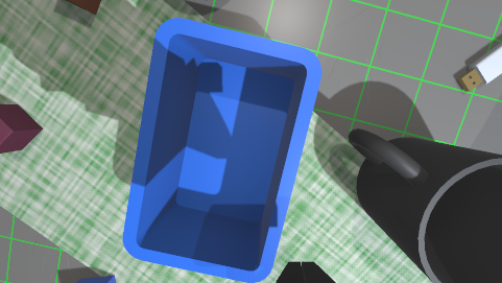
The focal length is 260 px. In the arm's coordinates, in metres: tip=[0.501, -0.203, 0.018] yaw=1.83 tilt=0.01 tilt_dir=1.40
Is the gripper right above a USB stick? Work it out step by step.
USB stick: at (496, 62)
Where the gripper would land: (285, 198)
Offset right in the image ≈ 0.151 m
Offset up in the image ≈ 0.108 m
Image right, in the arm's axes = (cos(yaw), sin(yaw)) = (cos(1.83), sin(1.83)) = (-0.256, 0.967)
Image up, in the arm's axes = (-sin(yaw), cos(yaw)) = (-0.967, -0.256)
Move = offset right × image right + offset up × image up = 0.151 × (-0.256, 0.967) + 0.108 × (-0.967, -0.256) = (-0.143, 0.118) m
Goal = tip + move = (0.501, -0.203) + (-0.143, 0.118) = (0.358, -0.085) m
Length of the move = √((-0.143)² + 0.118²) = 0.185 m
Lined up (within 0.02 m)? 0.185 ≥ 0.02, so no
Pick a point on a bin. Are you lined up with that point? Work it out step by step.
Bin: at (218, 149)
Where the gripper would land: (285, 198)
Offset right in the image ≈ -0.053 m
Offset up in the image ≈ 0.041 m
Image right, in the arm's axes = (cos(yaw), sin(yaw)) = (cos(1.83), sin(1.83)) = (-0.256, 0.967)
Image up, in the arm's axes = (-sin(yaw), cos(yaw)) = (-0.967, -0.256)
Move = offset right × image right + offset up × image up = -0.053 × (-0.256, 0.967) + 0.041 × (-0.967, -0.256) = (-0.026, -0.062) m
Goal = tip + move = (0.501, -0.203) + (-0.026, -0.062) = (0.475, -0.265) m
Length of the move = √((-0.026)² + (-0.062)²) = 0.067 m
Lined up (within 0.02 m)? 0.067 ≥ 0.02, so no
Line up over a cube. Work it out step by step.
Cube: at (16, 128)
Where the gripper would land: (285, 198)
Offset right in the image ≈ -0.193 m
Offset up in the image ≈ 0.057 m
Image right, in the arm's axes = (cos(yaw), sin(yaw)) = (cos(1.83), sin(1.83)) = (-0.256, 0.967)
Image up, in the arm's axes = (-sin(yaw), cos(yaw)) = (-0.967, -0.256)
Move = offset right × image right + offset up × image up = -0.193 × (-0.256, 0.967) + 0.057 × (-0.967, -0.256) = (-0.006, -0.201) m
Goal = tip + move = (0.501, -0.203) + (-0.006, -0.201) = (0.495, -0.404) m
Length of the move = √((-0.006)² + (-0.201)²) = 0.201 m
Lined up to begin with (within 0.02 m)? 0.201 ≥ 0.02, so no
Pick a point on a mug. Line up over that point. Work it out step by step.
Mug: at (462, 222)
Where the gripper would land: (285, 198)
Offset right in the image ≈ 0.125 m
Offset up in the image ≈ -0.006 m
Image right, in the arm's axes = (cos(yaw), sin(yaw)) = (cos(1.83), sin(1.83)) = (-0.256, 0.967)
Image up, in the arm's axes = (-sin(yaw), cos(yaw)) = (-0.967, -0.256)
Move = offset right × image right + offset up × image up = 0.125 × (-0.256, 0.967) + (-0.006) × (-0.967, -0.256) = (-0.026, 0.122) m
Goal = tip + move = (0.501, -0.203) + (-0.026, 0.122) = (0.475, -0.081) m
Length of the move = √((-0.026)² + 0.122²) = 0.125 m
Lined up to begin with (within 0.02 m)? 0.125 ≥ 0.02, so no
